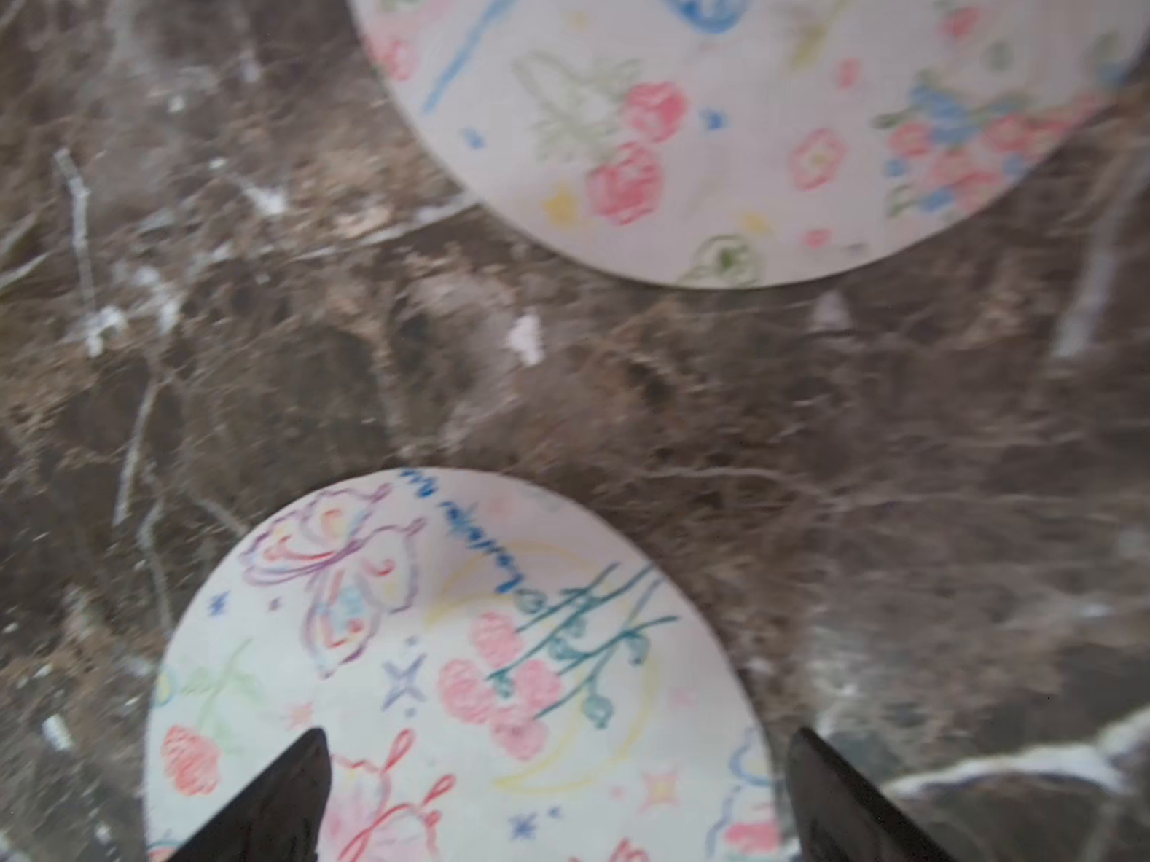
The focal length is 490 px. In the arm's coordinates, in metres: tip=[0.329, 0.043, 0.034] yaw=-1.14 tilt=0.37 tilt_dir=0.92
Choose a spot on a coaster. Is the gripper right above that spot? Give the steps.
Coaster: pixel (435, 614)
Going straight down, the gripper lands at: (593, 633)
Error right in the picture ~ -0.042 m
Error up in the picture ~ 0.000 m
Picture right, in the arm's axes = (cos(yaw), sin(yaw)) = (cos(-1.14), sin(-1.14)) = (0.418, -0.909)
Picture up, in the arm's axes = (-sin(yaw), cos(yaw)) = (0.909, 0.418)
Move = error right * picture right + error up * picture up = -0.042 * (0.418, -0.909) + 0.000 * (0.909, 0.418) = (-0.018, 0.038) m
New position = tip + move = (0.329, 0.043) + (-0.018, 0.038) = (0.311, 0.081) m
Distance to move = sqrt((-0.018)**2 + 0.038**2) = 0.042 m
Lined up (within 0.02 m)? 0.042 >= 0.02, so no
